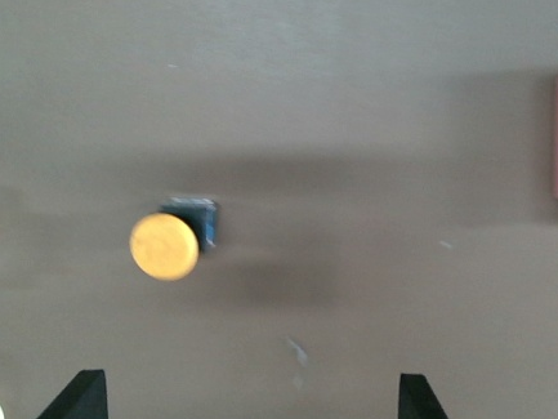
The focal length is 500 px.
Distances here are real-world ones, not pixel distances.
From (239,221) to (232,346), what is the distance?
103 millimetres

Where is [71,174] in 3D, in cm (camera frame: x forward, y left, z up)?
(36.9, 15.2, 2.6)

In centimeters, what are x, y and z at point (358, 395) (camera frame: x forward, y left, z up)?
(40.6, -6.6, -15.2)

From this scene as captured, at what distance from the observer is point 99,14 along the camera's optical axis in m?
0.344

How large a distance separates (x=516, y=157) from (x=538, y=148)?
0.017m

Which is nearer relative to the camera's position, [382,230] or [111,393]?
[382,230]

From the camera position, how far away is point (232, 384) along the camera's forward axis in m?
0.405

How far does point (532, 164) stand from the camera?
1.197 feet

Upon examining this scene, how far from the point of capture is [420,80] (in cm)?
35.2

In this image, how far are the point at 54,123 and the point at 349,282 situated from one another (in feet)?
0.813

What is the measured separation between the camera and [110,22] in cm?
34.5

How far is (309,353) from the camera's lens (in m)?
0.399

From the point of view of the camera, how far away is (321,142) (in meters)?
0.362

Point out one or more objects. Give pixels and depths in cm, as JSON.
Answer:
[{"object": "button", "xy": [164, 244], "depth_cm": 29.5}]

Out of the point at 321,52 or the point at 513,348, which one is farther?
the point at 513,348

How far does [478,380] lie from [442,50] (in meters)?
0.263

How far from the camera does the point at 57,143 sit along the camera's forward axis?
0.364 m
